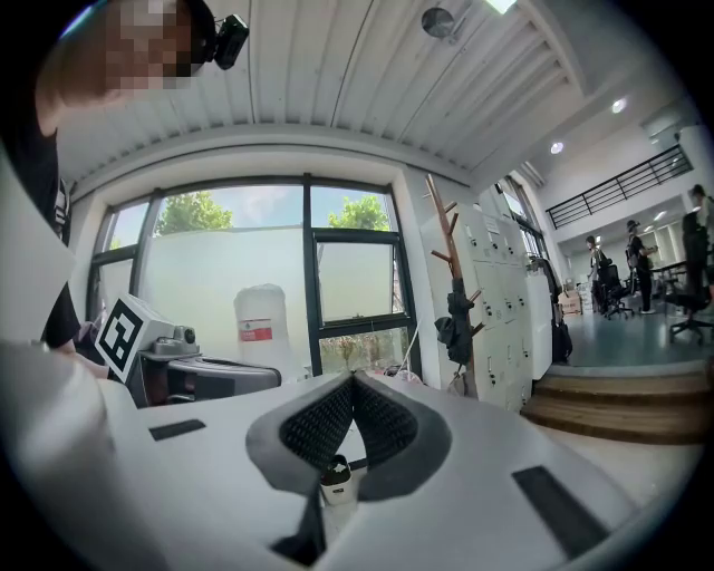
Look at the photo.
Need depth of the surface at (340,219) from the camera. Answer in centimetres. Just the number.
153.2

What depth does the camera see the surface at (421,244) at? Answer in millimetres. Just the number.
1378

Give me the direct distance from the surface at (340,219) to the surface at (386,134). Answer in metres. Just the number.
1.039

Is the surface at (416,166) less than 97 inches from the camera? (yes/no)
Yes.

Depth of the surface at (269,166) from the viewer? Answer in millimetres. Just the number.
1250

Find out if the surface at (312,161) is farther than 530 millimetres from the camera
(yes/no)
Yes.

